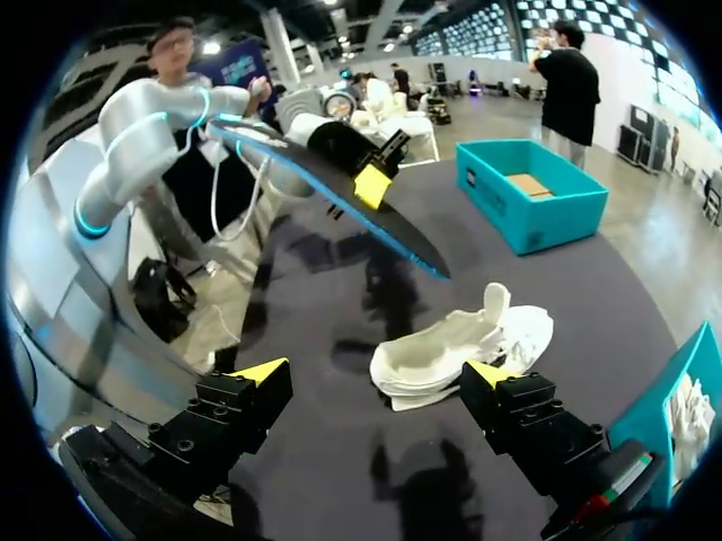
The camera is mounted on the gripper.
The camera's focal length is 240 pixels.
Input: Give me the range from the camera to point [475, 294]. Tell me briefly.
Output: Point [475, 294] has a depth from the camera of 16.5 in.
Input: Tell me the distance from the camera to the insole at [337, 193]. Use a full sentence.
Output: In camera coordinates, the insole at [337, 193] has a depth of 5.6 in.
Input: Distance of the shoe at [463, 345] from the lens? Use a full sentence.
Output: In this image, the depth of the shoe at [463, 345] is roughly 12.0 in.
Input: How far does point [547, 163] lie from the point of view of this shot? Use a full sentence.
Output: Seen from the camera, point [547, 163] lies at a depth of 21.5 in.
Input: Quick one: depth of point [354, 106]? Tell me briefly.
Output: Measured from the camera, point [354, 106] is 95.0 in away.
